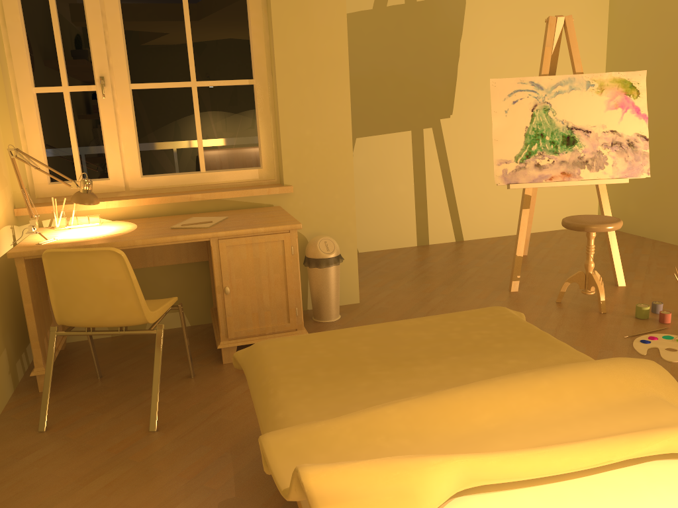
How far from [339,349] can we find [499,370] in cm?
58

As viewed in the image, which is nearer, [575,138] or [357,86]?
[575,138]

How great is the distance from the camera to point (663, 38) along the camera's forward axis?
4.99 metres

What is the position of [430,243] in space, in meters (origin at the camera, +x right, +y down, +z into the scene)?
(0.87, -0.10, 5.60)

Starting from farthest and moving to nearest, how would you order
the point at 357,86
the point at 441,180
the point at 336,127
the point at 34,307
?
1. the point at 441,180
2. the point at 357,86
3. the point at 336,127
4. the point at 34,307

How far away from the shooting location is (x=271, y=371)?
2009 mm

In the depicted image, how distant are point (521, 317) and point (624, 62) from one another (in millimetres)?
4022

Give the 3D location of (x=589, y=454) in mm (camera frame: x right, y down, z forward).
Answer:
(593, 474, 1389)

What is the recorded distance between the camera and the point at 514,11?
5.32 meters

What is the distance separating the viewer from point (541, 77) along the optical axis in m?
3.96

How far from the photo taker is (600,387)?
172 cm

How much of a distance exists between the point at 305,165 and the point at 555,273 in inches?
83.4

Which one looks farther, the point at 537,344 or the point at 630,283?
the point at 630,283

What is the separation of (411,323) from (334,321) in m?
1.35

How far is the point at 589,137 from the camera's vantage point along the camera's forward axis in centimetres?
397

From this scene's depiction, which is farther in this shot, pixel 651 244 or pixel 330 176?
pixel 651 244

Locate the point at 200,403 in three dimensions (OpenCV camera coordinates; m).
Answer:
(-0.64, 0.69, 2.71)

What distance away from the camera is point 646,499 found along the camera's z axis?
133 cm

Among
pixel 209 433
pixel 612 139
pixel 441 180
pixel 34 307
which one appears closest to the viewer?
pixel 209 433

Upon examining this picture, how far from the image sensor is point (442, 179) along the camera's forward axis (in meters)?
5.49

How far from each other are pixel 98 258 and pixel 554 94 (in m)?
3.10

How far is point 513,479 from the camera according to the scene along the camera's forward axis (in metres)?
1.36

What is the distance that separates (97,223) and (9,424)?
3.85 ft
